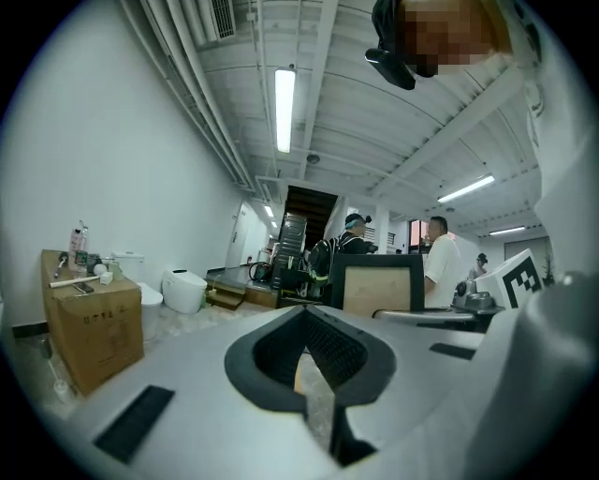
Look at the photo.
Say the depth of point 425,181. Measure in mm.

Maybe 2115 mm.

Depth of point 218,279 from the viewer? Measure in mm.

I'd say 2588 mm.

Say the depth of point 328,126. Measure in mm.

Somewhere near 1634 mm.

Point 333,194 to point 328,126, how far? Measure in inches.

It comes to 72.8 in.

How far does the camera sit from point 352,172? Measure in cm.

Depth: 254.5 cm.

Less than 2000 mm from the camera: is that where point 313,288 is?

No.

